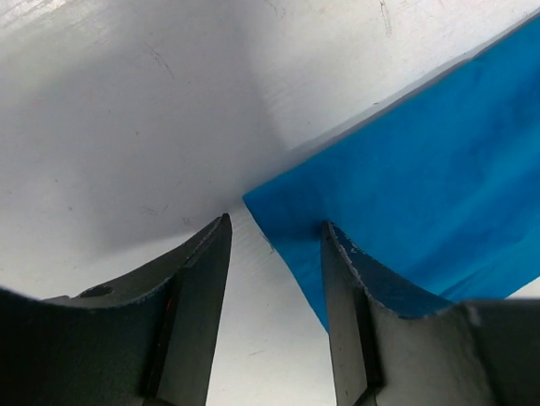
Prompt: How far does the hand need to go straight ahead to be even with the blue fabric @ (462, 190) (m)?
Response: Approximately 0.032 metres.

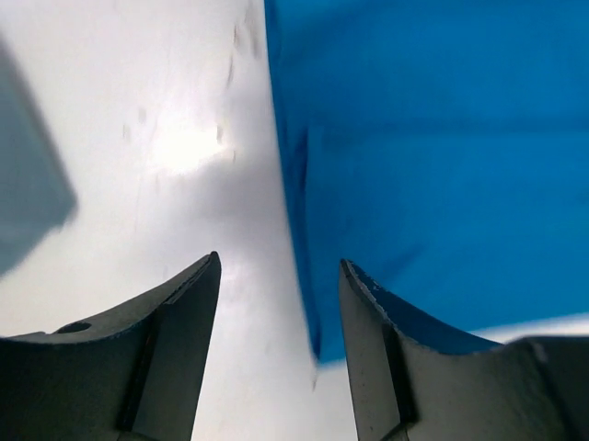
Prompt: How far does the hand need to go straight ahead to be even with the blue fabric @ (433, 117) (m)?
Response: Approximately 0.097 metres.

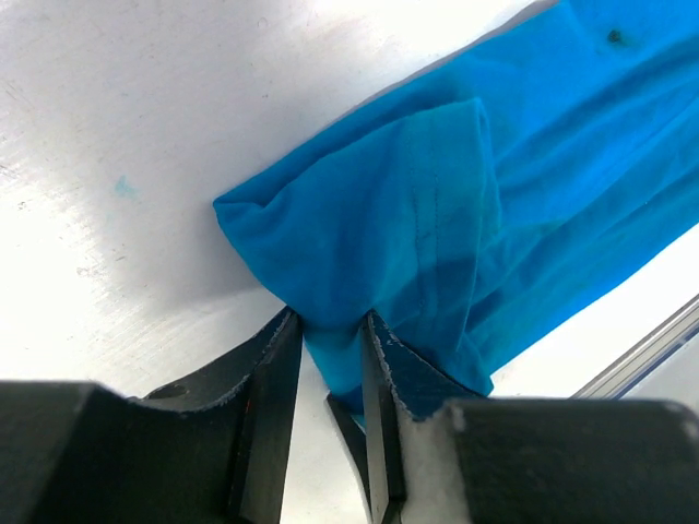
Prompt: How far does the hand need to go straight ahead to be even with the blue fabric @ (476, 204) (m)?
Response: Approximately 0.030 metres.

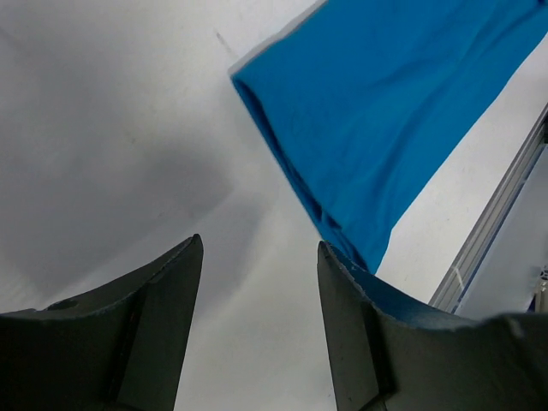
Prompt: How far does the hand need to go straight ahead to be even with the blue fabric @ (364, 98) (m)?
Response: Approximately 0.110 metres.

